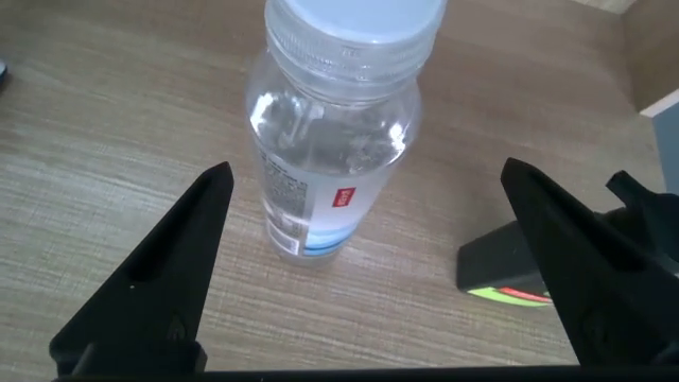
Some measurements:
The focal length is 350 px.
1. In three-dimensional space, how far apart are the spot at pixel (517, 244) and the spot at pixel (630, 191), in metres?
0.061 metres
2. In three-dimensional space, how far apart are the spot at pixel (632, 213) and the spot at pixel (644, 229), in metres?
0.008 metres
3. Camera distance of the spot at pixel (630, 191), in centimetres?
14.6 centimetres
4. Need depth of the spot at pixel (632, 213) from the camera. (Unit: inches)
5.7 inches
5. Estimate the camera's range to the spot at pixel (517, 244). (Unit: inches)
7.6 inches
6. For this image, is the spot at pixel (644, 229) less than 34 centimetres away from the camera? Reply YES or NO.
YES
